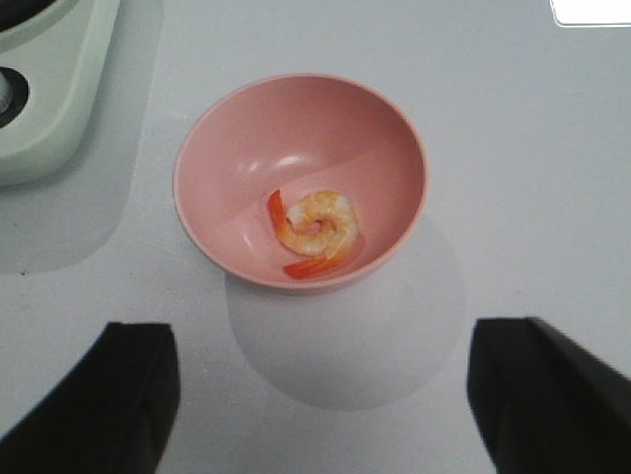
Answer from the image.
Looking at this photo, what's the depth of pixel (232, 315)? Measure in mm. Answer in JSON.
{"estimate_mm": 334}
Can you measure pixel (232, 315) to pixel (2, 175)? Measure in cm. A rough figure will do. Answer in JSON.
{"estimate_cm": 15}
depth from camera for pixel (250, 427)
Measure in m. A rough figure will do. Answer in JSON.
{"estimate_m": 0.31}
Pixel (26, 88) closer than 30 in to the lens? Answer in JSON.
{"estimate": true}
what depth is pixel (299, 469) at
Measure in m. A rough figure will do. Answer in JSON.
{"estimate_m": 0.30}
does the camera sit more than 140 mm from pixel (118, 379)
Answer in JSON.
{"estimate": false}
